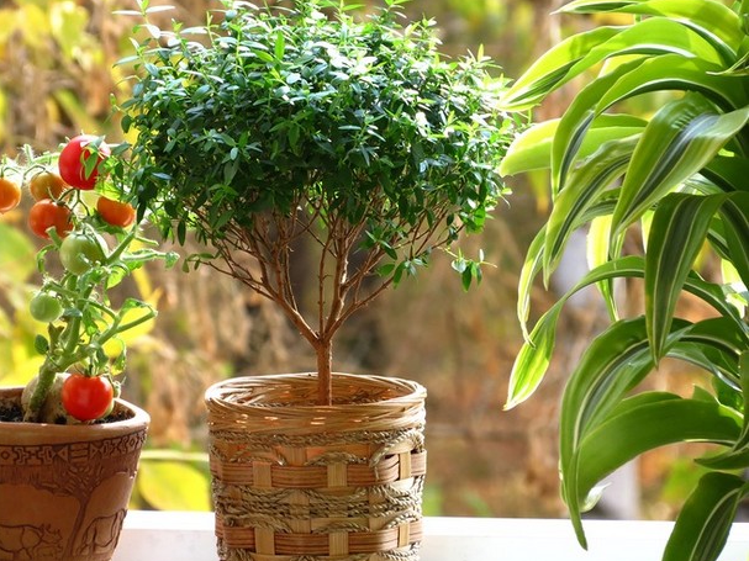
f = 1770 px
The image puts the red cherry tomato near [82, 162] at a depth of 1.23 m.
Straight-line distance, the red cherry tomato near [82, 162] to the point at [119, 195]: 0.04 m.
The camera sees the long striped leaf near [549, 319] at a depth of 1.17 m.
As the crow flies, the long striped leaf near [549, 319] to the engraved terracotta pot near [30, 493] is 0.38 m.
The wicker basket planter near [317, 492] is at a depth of 1.22 m.
